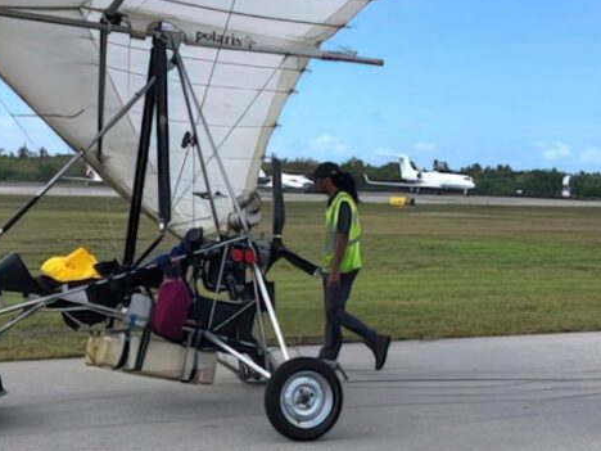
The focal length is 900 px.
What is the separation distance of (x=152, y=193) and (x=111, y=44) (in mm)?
1381

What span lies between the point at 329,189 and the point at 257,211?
1.04 metres

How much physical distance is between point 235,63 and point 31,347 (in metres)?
3.65

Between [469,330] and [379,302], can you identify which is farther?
[379,302]

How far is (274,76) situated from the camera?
8708 millimetres

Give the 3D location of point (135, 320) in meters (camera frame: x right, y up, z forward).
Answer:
(-1.21, -0.70, 6.56)

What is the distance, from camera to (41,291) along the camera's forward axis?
6.60m

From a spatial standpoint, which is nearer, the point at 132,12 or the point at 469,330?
the point at 132,12

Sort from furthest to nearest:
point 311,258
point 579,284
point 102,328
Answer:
1. point 311,258
2. point 579,284
3. point 102,328

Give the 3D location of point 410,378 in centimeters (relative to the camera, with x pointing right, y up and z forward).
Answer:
(102, -142, 846)

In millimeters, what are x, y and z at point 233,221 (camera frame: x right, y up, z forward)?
(-537, 31, 7165)

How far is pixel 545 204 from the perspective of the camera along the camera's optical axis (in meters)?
65.1

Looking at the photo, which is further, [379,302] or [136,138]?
[379,302]

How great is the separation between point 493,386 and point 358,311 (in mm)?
4328

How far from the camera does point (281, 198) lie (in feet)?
23.6

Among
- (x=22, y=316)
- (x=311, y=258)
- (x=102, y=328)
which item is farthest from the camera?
(x=311, y=258)

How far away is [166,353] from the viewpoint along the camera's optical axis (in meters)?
6.56

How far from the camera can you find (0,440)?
583 centimetres

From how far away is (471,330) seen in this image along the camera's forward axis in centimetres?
1120

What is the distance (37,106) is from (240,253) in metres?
2.17

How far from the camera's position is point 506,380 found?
8.43m

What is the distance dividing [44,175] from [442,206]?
164 feet

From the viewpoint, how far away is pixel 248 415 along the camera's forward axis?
6.87 m
